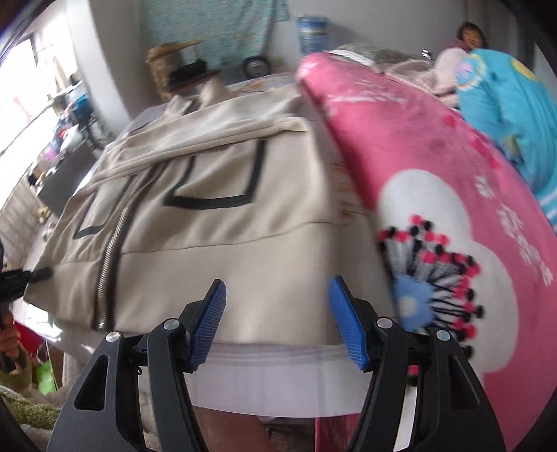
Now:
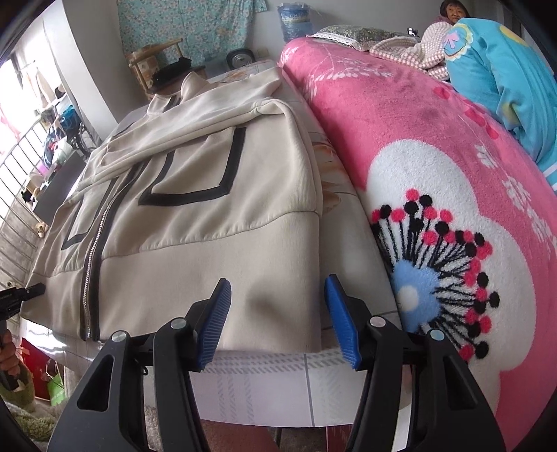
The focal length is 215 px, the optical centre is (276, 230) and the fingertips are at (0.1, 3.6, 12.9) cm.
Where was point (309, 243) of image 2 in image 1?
[327, 252]
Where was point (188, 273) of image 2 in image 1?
[212, 273]
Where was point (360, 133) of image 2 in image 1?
[374, 158]
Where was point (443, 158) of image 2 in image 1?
[446, 188]
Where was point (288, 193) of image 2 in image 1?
[309, 205]
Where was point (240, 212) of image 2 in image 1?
[263, 220]
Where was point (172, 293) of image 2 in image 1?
[194, 291]
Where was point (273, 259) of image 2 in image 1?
[295, 263]
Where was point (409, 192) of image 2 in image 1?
[413, 217]
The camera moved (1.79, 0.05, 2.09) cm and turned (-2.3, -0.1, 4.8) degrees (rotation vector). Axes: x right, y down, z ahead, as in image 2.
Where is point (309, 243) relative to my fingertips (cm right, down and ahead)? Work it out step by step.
In image 1: (327, 252)
Lens distortion: small
With the camera's turn undone = (327, 252) rotated by (2.3, 0.1, -4.8) degrees = (329, 239)
Shift in x = 329 − 309 = 20 px
Pixels from centre = 329 − 276 = 53 px
Depth = (focal length × move right − pixels from centre × move ahead) / shift = (215 × 1.79 − 53 × 2.09) / 20 = (384.85 − 110.77) / 20 = 274.08 / 20 = 13.7 cm
Right of the camera = (x − centre x) × depth / focal length = (309 − 276) × 13.7 / 215 = 2.1 cm
Down from the camera = (y − centre y) × depth / focal length = (243 − 230) × 13.7 / 215 = 0.8 cm
Offset = (right, down, depth) − fingertips = (2.1, 0.8, 13.7) − (0.1, 3.6, 12.9) = (2.0, -2.8, 0.8) cm
Would closing now pinch that exact spot? no
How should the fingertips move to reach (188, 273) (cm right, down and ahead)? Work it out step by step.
In image 1: (212, 273)
Lens distortion: too large to triangulate
Depth by eye ≈ 15.6 cm
Right of the camera ≈ -6.9 cm
Down from the camera ≈ 3.4 cm
Offset = (right, down, depth) − fingertips = (-6.9, 3.4, 15.6) − (0.1, 3.6, 12.9) = (-7.0, -0.2, 2.7) cm
Would closing now pinch that exact spot? no
